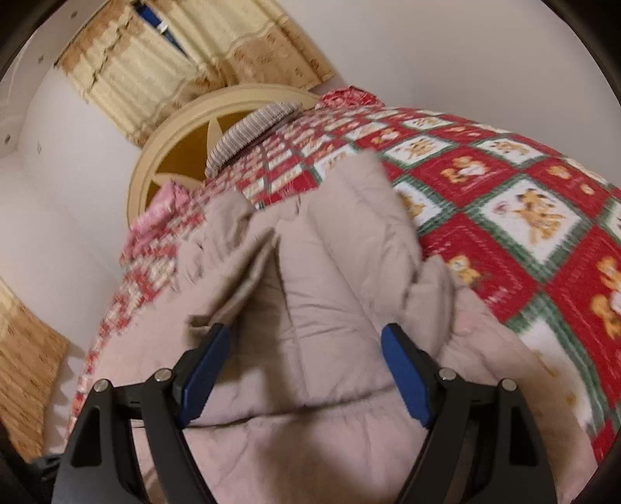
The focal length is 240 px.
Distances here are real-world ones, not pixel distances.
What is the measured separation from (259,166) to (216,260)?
1.591 feet

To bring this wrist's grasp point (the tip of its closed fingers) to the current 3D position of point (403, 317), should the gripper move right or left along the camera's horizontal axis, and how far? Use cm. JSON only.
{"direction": "right", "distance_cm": 5.0}

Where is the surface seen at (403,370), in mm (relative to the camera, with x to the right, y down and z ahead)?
(36, 38, 75)

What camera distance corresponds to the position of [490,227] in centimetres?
12.6

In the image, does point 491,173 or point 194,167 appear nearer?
point 491,173

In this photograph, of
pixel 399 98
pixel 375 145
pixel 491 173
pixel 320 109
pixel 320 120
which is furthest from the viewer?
pixel 399 98

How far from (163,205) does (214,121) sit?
61.3 cm

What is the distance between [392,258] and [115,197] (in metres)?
2.018

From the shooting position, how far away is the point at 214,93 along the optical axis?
1.116 meters

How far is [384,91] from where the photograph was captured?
124.6 cm

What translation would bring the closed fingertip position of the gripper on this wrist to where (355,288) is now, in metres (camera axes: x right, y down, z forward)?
(0.030, -0.023, 0.011)

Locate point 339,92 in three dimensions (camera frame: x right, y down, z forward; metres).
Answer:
(0.211, -1.021, 1.118)

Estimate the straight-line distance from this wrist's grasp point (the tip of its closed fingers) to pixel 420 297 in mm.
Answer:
65

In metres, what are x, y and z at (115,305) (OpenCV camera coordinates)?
(-0.825, 0.176, 0.800)

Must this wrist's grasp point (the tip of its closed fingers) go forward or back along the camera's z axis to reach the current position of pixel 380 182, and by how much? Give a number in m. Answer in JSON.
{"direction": "forward", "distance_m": 0.037}

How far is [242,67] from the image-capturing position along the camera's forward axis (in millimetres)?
1065

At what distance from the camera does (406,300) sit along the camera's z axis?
11.4cm

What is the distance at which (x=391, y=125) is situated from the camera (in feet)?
1.175

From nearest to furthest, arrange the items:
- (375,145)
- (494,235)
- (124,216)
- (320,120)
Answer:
(494,235)
(375,145)
(320,120)
(124,216)

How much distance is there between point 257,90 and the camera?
114.7 cm

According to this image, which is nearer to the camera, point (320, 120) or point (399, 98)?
point (320, 120)

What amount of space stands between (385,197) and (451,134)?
8.24 inches

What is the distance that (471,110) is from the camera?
2.707 ft

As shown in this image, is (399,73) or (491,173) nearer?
(491,173)

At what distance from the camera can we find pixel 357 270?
0.143 meters

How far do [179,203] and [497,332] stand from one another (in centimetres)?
141.9

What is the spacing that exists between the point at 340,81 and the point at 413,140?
54.06 inches
